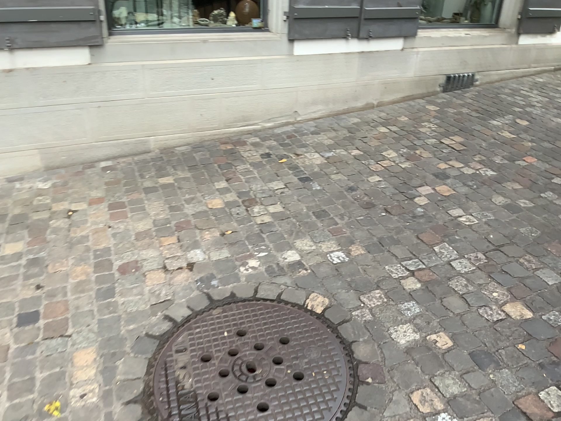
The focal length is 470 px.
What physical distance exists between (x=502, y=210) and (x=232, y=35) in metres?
2.20

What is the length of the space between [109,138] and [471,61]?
339 centimetres

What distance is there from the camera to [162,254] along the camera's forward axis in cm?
230

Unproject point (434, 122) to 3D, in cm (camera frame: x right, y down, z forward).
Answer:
(129, -72, 381)

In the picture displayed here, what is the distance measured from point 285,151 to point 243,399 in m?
2.10

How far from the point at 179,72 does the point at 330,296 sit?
6.76 feet

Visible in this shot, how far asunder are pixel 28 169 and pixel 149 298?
5.43 ft

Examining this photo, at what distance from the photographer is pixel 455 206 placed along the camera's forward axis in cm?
267

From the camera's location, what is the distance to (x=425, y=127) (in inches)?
147

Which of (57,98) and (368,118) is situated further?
(368,118)

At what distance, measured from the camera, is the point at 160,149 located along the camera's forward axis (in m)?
3.42

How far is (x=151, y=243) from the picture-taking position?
7.82ft

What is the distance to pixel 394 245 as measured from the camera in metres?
2.34

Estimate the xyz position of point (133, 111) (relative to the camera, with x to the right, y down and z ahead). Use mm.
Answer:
(-994, -691, 3266)

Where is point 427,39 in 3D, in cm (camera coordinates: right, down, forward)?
(133, -151, 412)

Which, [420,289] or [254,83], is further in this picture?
[254,83]

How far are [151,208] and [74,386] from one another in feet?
4.11

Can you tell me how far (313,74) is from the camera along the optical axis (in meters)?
3.77

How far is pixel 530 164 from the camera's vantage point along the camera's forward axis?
3154mm

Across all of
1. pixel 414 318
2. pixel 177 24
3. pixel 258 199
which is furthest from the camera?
pixel 177 24

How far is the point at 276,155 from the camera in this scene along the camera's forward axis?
3307mm

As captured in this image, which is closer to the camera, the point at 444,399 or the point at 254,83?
the point at 444,399

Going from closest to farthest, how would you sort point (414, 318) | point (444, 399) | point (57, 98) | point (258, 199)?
point (444, 399) → point (414, 318) → point (258, 199) → point (57, 98)
